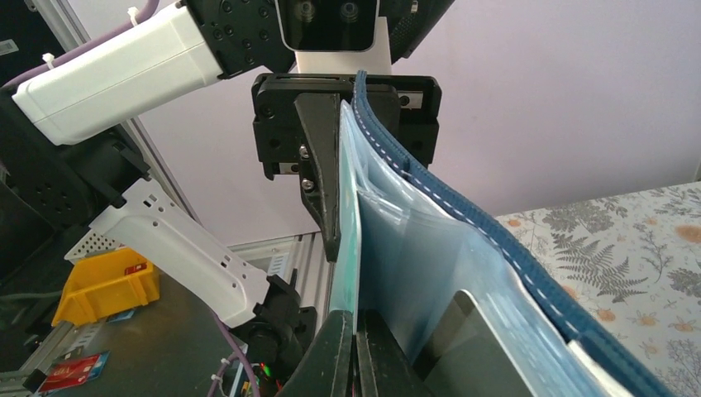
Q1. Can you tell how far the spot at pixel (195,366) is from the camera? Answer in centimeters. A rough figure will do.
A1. 56 cm.

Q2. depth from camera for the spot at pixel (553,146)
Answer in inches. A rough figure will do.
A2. 25 in.

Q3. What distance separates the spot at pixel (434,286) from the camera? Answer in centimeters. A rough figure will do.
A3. 8 cm.

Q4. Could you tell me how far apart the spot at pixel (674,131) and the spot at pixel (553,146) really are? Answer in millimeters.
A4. 203 mm.

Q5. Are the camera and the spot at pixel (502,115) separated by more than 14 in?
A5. Yes.

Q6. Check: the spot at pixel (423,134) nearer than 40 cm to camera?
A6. Yes.

